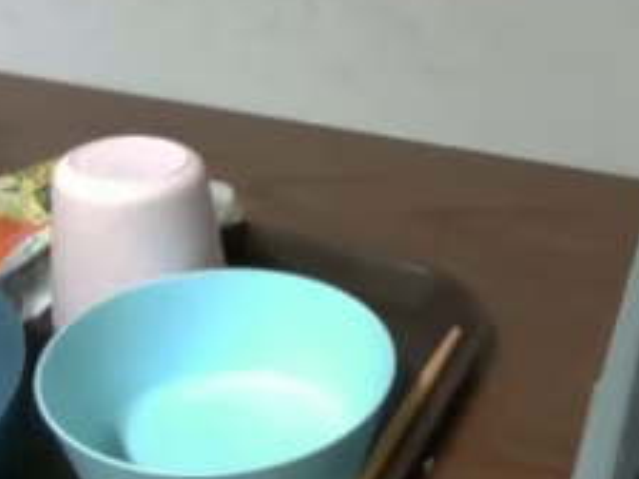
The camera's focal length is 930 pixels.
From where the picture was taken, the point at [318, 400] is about 37.2 centimeters away.
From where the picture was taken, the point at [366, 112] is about 64.7 centimeters away.
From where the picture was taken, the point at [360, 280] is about 46.4 centimeters away.
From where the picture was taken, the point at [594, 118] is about 58.6 centimeters away.
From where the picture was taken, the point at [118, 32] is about 69.2 centimeters away.
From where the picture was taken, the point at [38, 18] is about 71.1 centimeters away.
